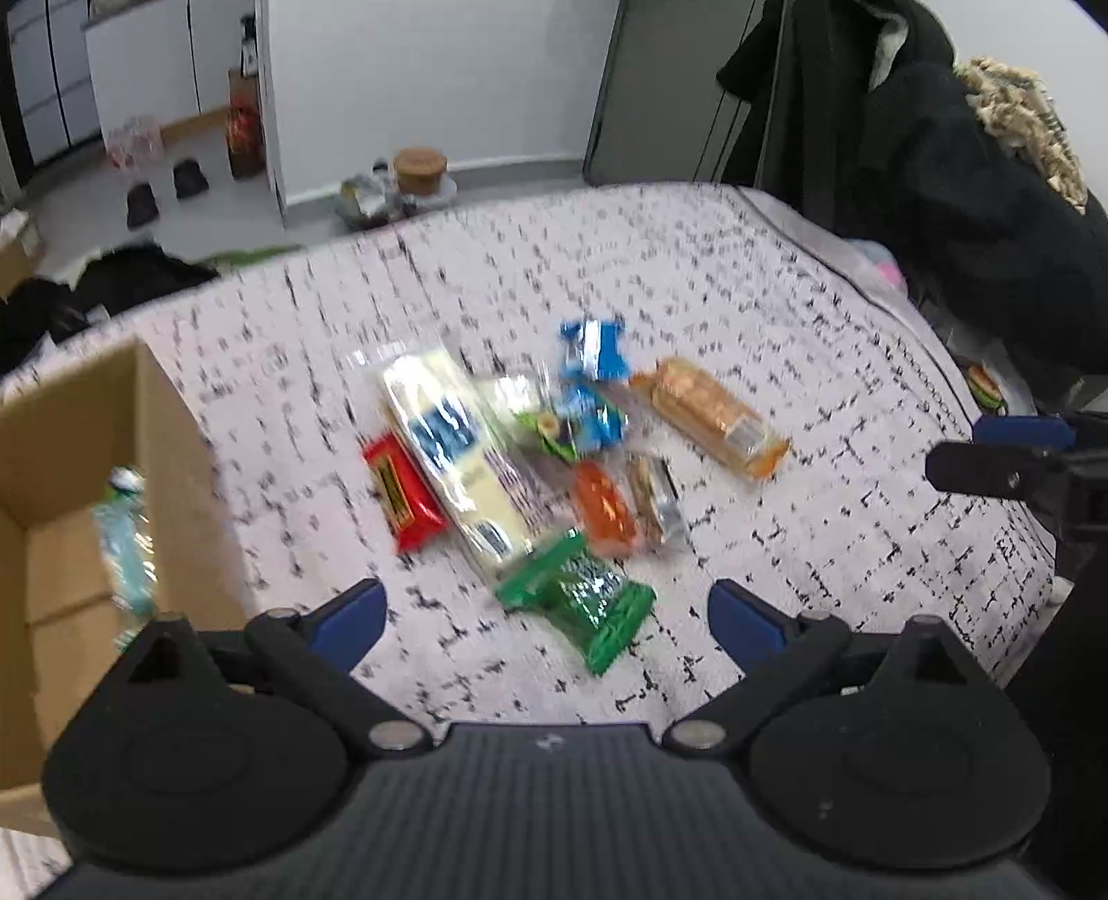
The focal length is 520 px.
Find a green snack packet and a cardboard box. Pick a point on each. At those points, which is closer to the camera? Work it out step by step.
Green snack packet: at (597, 607), depth ≈ 23.0 cm
Cardboard box: at (113, 410), depth ≈ 20.6 cm
Comparison: 20.6 < 23.0
Answer: cardboard box
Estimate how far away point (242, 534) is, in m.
0.250
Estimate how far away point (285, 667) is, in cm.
7.1
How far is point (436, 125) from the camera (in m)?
1.149
